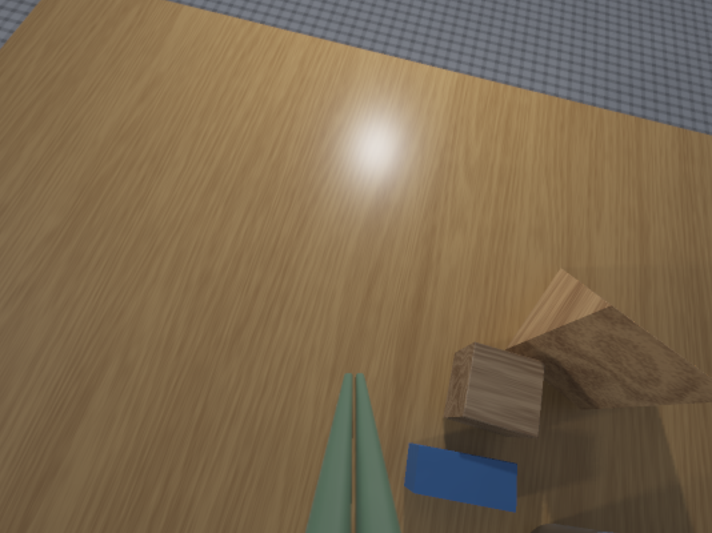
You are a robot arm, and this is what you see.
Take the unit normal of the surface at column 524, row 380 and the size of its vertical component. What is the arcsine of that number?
90 degrees
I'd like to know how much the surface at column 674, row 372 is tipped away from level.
90 degrees
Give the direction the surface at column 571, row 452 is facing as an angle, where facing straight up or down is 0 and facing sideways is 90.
0 degrees
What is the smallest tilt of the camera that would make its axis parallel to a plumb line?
21 degrees
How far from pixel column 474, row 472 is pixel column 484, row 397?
1.8 inches
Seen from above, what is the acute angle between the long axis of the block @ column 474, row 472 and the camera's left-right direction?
10 degrees
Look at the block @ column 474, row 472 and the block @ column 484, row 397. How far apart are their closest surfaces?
0.7 inches
